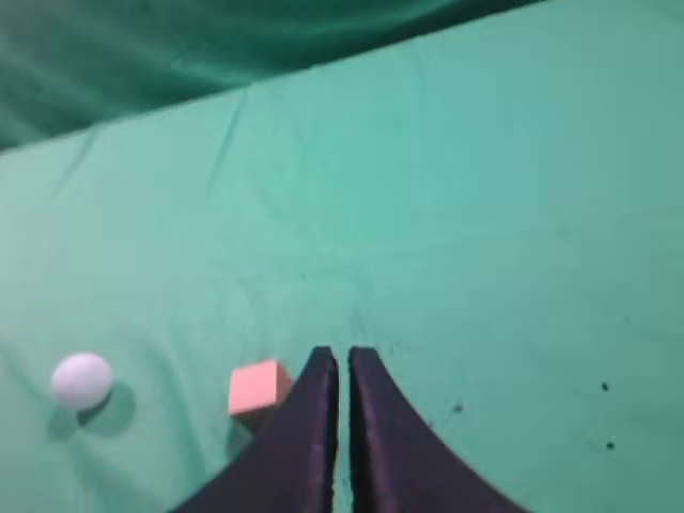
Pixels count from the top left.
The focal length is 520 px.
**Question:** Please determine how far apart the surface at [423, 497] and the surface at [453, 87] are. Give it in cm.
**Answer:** about 41.5 cm

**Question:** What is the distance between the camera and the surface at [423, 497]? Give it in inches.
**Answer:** about 2.5 in

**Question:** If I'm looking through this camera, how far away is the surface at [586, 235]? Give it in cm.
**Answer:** about 31.9 cm

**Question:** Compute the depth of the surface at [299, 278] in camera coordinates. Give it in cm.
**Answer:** about 35.7 cm

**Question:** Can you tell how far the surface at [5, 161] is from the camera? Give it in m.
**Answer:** about 0.570 m

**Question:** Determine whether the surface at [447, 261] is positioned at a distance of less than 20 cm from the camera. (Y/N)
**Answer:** N

